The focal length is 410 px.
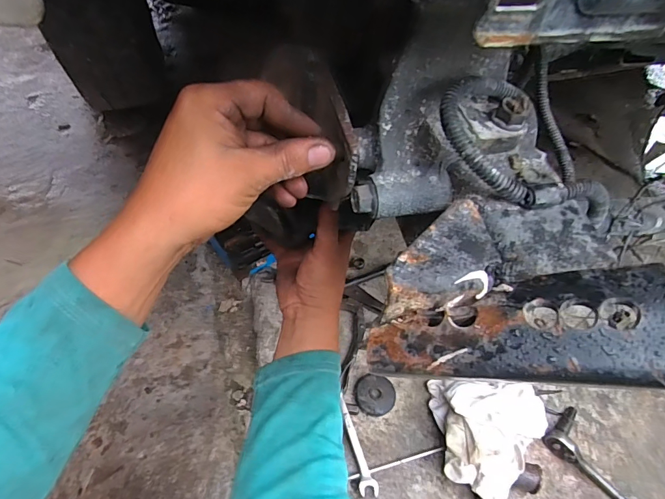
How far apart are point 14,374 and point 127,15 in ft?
2.303

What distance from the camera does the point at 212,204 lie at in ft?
0.787

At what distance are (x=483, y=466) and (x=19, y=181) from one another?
1.042 meters

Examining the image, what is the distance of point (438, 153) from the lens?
0.251 meters

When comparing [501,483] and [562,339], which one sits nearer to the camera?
[562,339]

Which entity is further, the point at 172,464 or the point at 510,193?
the point at 172,464

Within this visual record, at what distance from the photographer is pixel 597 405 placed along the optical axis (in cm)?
69.0

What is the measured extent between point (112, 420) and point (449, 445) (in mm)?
516

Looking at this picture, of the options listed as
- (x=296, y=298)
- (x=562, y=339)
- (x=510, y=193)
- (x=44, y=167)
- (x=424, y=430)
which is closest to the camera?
(x=562, y=339)

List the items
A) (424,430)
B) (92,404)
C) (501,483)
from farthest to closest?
1. (424,430)
2. (501,483)
3. (92,404)

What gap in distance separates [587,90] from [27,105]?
154.2 centimetres

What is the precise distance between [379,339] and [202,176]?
0.136m

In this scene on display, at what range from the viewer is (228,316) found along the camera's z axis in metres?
0.753

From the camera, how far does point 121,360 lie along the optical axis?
0.860ft

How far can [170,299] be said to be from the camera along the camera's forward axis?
762 mm

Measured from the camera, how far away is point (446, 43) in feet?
0.754

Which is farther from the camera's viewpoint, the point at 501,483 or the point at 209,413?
the point at 209,413

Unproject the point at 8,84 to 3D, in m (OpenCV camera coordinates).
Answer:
(-0.834, -0.425, 1.027)

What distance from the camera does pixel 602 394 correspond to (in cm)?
70.9

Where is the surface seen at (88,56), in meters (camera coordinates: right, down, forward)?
(-0.449, -0.356, 0.737)

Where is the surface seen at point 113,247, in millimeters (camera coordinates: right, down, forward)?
(-127, -1, 232)

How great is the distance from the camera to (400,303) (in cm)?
21.4

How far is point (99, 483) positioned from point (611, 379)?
2.229 ft
